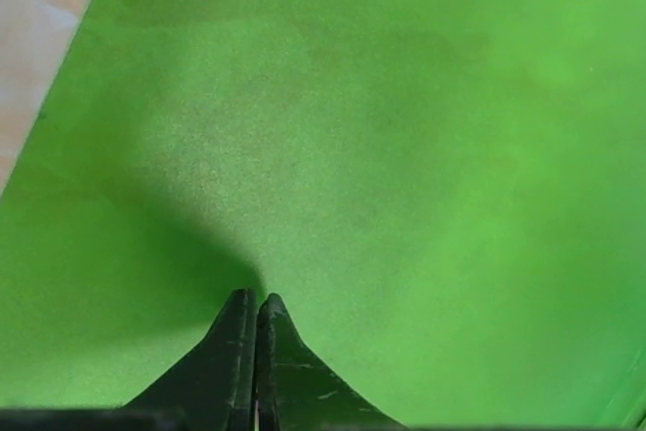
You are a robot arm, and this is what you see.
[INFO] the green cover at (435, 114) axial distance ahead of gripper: 4 centimetres.
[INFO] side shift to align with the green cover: Right: 5 centimetres.
